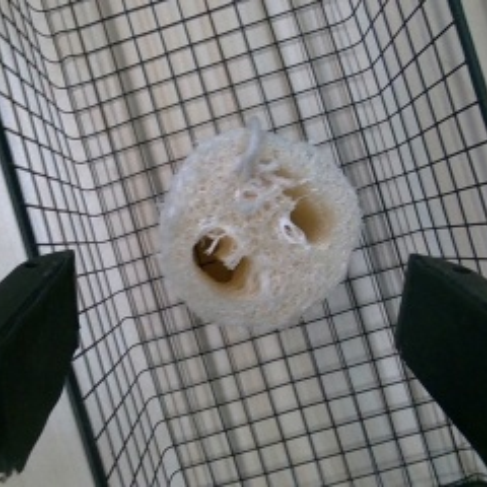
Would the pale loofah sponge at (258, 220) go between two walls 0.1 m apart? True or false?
true
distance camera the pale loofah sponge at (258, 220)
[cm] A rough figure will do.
13 cm
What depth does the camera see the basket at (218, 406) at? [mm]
215 mm
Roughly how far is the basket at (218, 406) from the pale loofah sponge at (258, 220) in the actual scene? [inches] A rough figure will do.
5 in
